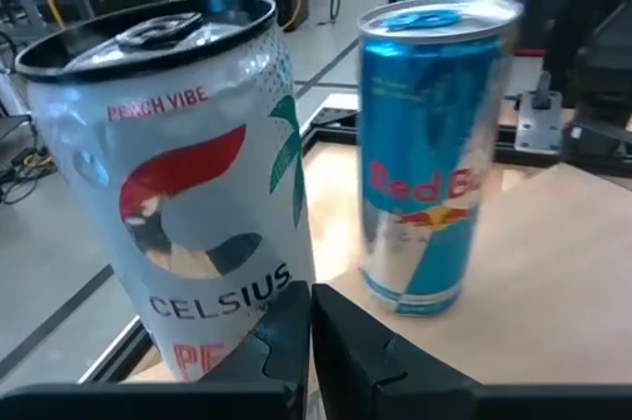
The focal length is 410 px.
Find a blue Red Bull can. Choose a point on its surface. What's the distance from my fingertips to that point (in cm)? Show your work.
Where the fingertips would meet: pixel (310, 299), depth ≈ 11.0 cm
Blue Red Bull can: pixel (424, 156), depth ≈ 14.6 cm
Ahead = object depth - fingertip depth = 14.6 - 11.0 = 3.6 cm
Right of the fingertips ≈ 4.5 cm
Down from the fingertips ≈ -4.5 cm
Straight-line distance = √(ahead² + right² + down²) = √(3.6² + 4.5² + (-4.5)²) = 7.3 cm
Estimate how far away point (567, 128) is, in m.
0.516
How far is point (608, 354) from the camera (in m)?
0.176
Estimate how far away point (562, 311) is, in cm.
19.7
